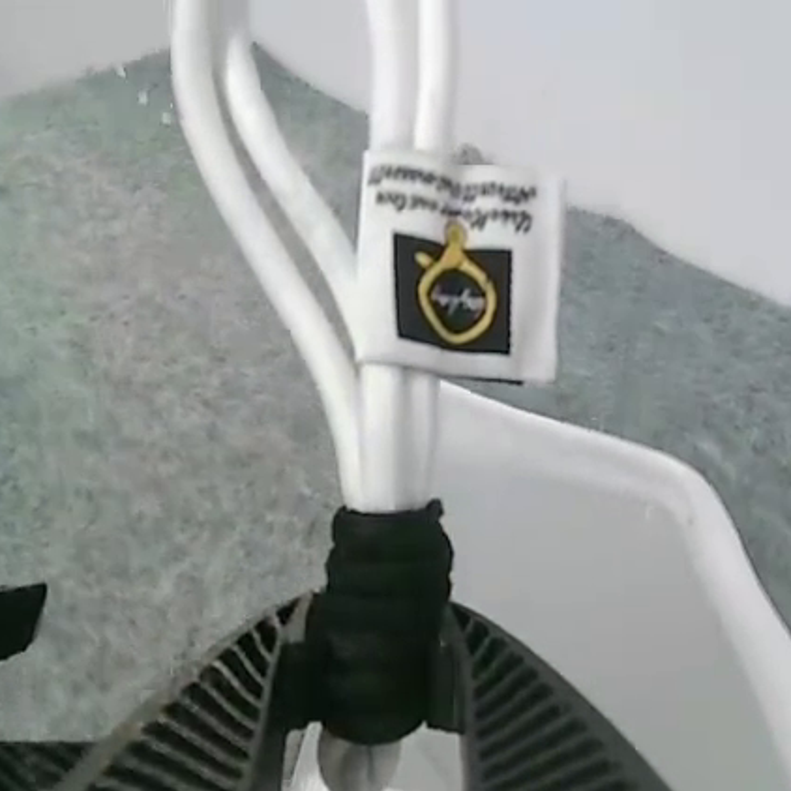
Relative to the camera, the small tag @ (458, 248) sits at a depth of 11.2 centimeters.
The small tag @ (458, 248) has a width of 2.7 centimeters.
